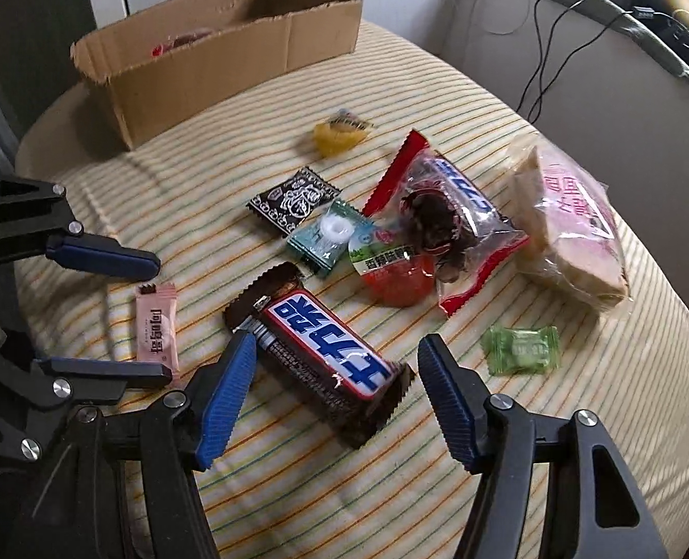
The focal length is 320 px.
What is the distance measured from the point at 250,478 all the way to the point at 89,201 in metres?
0.189

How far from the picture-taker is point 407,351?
0.467ft

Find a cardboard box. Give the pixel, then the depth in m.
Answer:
(224, 50), 0.167 m

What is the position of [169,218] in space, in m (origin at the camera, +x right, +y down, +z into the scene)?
(-0.097, -0.033, 0.156)

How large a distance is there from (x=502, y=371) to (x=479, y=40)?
2.164ft

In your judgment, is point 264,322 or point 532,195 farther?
point 532,195

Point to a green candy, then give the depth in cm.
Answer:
(521, 349), 14.6 cm

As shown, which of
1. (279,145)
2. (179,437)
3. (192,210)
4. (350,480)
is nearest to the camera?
(179,437)

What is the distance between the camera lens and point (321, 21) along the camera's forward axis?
0.205 metres

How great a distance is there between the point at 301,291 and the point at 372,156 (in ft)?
0.375

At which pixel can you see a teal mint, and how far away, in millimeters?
[330, 236], 158 millimeters

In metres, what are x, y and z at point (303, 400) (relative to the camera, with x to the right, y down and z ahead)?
(-0.017, 0.051, 0.127)

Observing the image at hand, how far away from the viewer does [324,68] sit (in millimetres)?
247

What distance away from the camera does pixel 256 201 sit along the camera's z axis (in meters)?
0.156

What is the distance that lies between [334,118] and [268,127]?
4.7cm

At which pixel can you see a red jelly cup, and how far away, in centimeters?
[397, 274], 14.5 centimeters

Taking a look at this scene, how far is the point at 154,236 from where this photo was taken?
0.150 metres

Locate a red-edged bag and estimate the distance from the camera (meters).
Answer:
[443,213], 0.140 meters

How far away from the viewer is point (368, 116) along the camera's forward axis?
8.55 inches

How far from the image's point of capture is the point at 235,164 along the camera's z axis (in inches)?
7.01

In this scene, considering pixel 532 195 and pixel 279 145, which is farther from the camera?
pixel 279 145

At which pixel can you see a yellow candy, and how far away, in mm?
(340, 133), 182 mm

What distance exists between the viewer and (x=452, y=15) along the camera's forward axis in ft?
1.567
